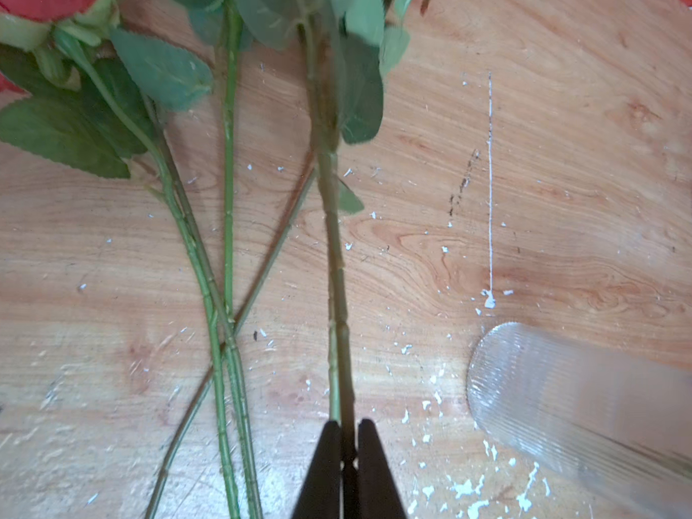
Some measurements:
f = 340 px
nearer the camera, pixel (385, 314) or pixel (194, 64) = pixel (194, 64)
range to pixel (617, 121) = 34.0 centimeters
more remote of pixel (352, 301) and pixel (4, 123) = pixel (352, 301)
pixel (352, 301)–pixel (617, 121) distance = 33.2 centimeters
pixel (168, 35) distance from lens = 18.7 centimeters
